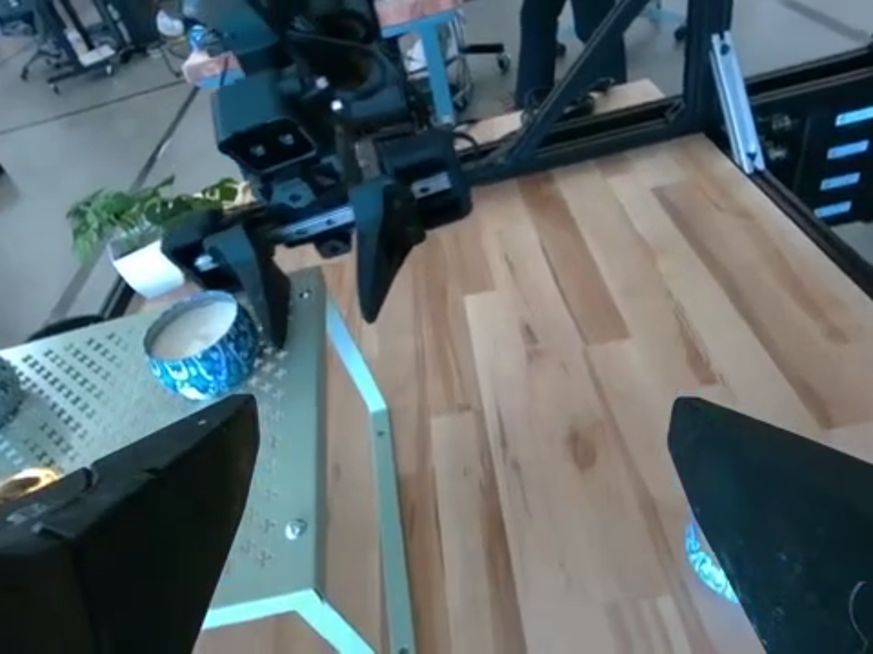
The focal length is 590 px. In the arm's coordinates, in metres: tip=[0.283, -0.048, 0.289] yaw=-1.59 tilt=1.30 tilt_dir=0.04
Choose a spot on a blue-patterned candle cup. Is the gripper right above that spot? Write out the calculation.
Blue-patterned candle cup: pixel (200, 342)
Where the gripper would land: below the image
Offset right in the image ≈ -0.154 m
Offset up in the image ≈ 0.190 m
Image right, in the arm's axes = (cos(yaw), sin(yaw)) = (cos(-1.59), sin(-1.59)) = (-0.019, -1.000)
Image up, in the arm's axes = (-sin(yaw), cos(yaw)) = (1.000, -0.019)
Move = offset right · image right + offset up · image up = -0.154 · (-0.019, -1.000) + 0.190 · (1.000, -0.019) = (0.193, 0.150) m
Goal = tip + move = (0.283, -0.048) + (0.193, 0.150) = (0.476, 0.102) m
Distance to move = √(0.193² + 0.150²) = 0.244 m
Lined up (within 0.02 m)? 0.244 ≥ 0.02, so no
